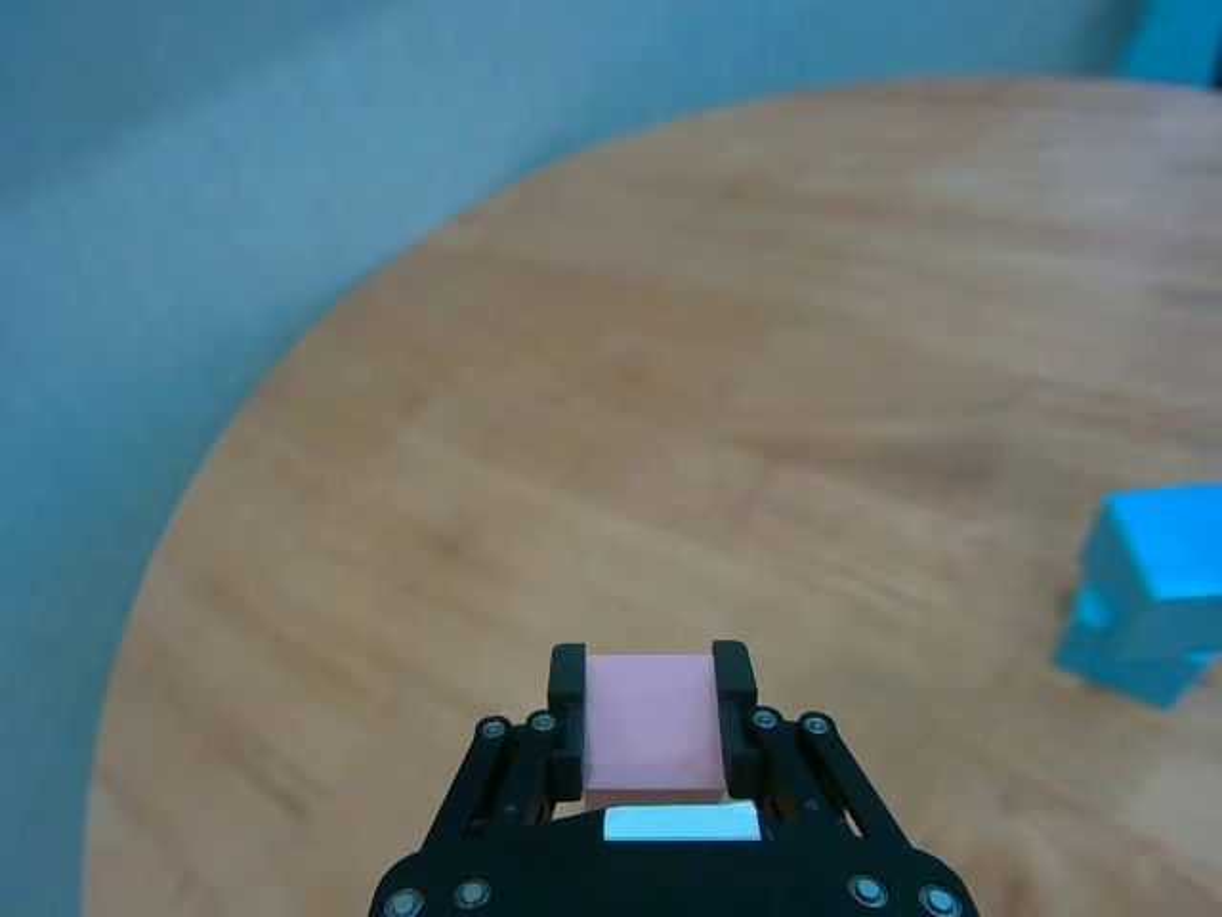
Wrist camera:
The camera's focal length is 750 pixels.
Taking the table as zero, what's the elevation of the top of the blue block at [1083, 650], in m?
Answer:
It reaches 0.032 metres.
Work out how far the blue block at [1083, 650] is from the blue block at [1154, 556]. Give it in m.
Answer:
0.044 metres or so.
